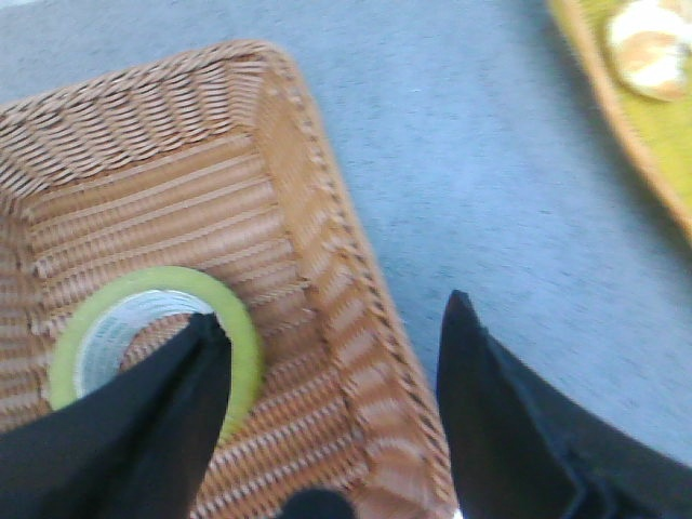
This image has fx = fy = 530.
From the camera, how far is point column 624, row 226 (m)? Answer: 0.404 m
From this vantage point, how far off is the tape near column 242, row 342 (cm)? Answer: 30.4 cm
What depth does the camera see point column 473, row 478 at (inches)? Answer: 3.8 in
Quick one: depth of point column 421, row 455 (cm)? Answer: 27.9 cm
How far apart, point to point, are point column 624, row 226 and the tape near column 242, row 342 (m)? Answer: 0.295 m
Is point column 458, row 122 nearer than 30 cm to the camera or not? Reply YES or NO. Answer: NO
